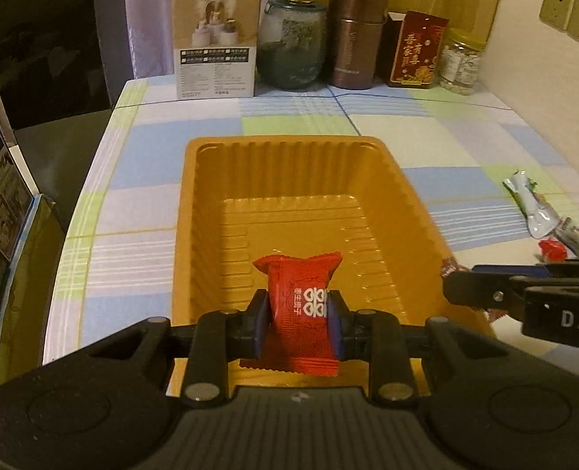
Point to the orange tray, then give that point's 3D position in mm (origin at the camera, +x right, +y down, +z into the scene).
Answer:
(291, 172), at (1, -67, 351)

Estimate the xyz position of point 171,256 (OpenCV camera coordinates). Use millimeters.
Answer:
(-112, 21, 302)

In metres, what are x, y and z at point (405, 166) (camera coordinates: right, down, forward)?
(0.160, -0.095, 0.432)

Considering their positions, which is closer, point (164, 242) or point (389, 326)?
point (389, 326)

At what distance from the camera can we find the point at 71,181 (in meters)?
0.767

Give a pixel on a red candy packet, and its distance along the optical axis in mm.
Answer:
(302, 291), 144 mm

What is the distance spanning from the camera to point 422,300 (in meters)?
0.262

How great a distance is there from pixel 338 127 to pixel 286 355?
420 millimetres

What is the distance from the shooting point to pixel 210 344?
8.4 centimetres

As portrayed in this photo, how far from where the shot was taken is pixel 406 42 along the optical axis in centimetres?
53.0

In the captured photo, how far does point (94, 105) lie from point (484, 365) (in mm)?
830

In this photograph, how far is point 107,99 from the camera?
635mm

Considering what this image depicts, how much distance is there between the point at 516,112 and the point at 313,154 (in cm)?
62.6

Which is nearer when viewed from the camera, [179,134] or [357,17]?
[179,134]

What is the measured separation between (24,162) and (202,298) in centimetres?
81.8

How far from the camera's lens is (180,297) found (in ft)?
0.665

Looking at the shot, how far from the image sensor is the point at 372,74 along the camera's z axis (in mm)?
575

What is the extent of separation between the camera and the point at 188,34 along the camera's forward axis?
1.373 ft

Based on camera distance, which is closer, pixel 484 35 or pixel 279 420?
pixel 279 420
